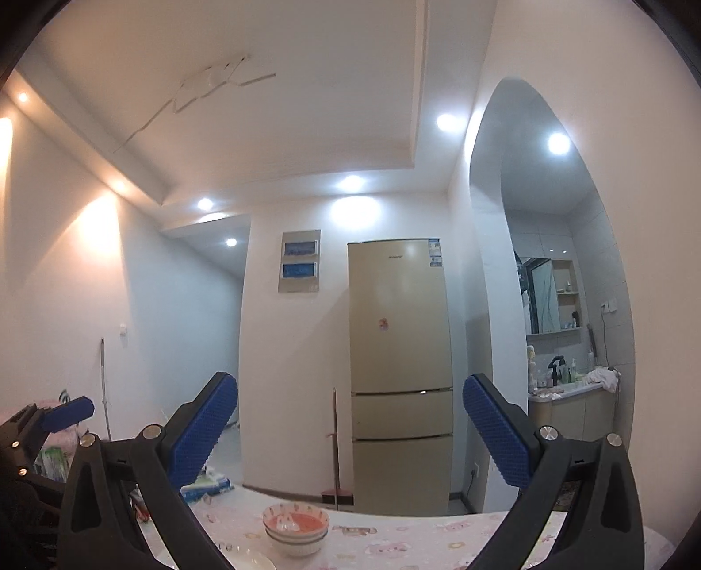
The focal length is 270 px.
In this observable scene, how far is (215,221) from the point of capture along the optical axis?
2368 mm

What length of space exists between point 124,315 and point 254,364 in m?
1.450

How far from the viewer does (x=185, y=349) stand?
2.740m

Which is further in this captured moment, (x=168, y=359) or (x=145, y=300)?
(x=168, y=359)

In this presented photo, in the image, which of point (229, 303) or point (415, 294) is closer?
point (415, 294)

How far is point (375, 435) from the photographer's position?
1198 millimetres

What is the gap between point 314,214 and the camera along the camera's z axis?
2181 millimetres

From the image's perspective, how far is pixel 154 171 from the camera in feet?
6.025

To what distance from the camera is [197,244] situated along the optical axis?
2.888 m

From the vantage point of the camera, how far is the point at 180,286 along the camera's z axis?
2762 mm

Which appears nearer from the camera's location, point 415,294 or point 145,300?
point 415,294

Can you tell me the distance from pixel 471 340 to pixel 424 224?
951 mm

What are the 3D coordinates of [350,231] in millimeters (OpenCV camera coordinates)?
(-3, -419, 2092)

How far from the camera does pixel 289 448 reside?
1.643 m

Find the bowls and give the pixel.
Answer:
[296,528]

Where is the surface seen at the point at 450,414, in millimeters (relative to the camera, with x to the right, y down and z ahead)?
(503, 644, 1181)

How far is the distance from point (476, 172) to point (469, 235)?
41.7 centimetres

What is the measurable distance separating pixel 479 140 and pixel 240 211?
2032mm
